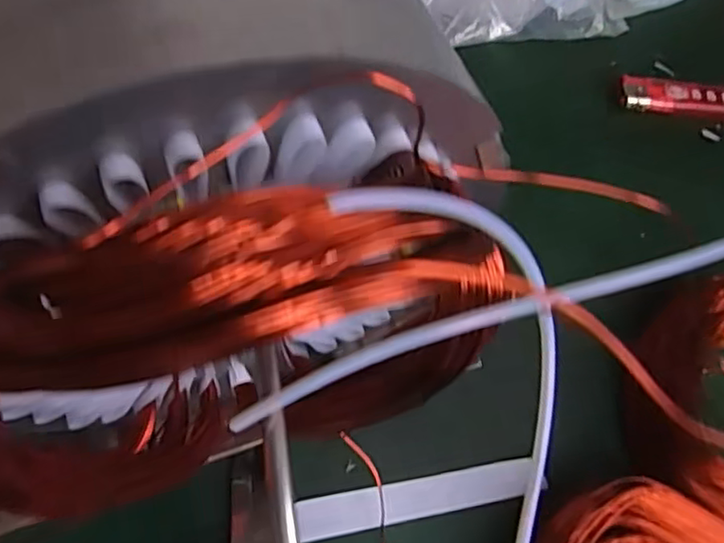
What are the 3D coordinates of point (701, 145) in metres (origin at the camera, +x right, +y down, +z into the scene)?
(0.196, -0.073, 0.385)

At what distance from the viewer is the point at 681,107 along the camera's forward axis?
1.242 ft

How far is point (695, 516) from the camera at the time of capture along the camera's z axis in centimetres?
24.7

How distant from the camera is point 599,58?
0.40 m

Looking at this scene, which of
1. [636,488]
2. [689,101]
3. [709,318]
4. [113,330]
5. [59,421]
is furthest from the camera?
[689,101]

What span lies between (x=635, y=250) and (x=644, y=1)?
0.18 metres

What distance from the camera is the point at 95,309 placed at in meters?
0.09

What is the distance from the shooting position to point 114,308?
0.09 metres

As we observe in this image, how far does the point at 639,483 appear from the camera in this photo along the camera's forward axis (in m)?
0.25

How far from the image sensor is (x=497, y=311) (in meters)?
0.12

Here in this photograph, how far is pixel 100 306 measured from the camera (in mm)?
91

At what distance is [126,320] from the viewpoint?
0.09 meters

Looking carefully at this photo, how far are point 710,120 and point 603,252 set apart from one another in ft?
0.38

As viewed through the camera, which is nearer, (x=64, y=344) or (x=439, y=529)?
(x=64, y=344)

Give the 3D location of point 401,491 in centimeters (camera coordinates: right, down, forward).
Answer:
(1.6, 8.9, 26.0)

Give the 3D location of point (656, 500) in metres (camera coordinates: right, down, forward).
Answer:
(0.110, 0.086, 0.249)

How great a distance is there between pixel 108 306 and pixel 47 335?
1.1cm

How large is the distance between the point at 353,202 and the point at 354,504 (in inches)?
7.48

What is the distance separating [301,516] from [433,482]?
0.06 meters

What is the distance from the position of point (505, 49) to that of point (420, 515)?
27.8cm

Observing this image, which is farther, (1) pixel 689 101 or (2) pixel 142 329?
(1) pixel 689 101

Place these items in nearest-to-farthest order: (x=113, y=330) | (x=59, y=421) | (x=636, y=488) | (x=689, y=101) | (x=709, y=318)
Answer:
(x=113, y=330), (x=59, y=421), (x=636, y=488), (x=709, y=318), (x=689, y=101)

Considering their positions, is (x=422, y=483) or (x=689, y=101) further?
(x=689, y=101)
